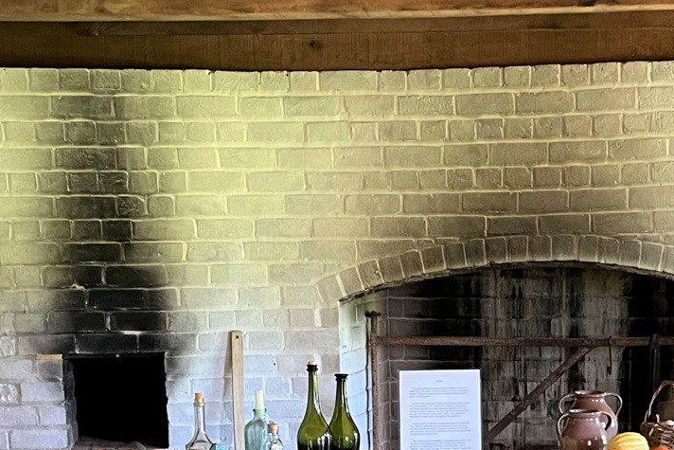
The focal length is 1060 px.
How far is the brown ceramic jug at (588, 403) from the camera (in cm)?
364.1
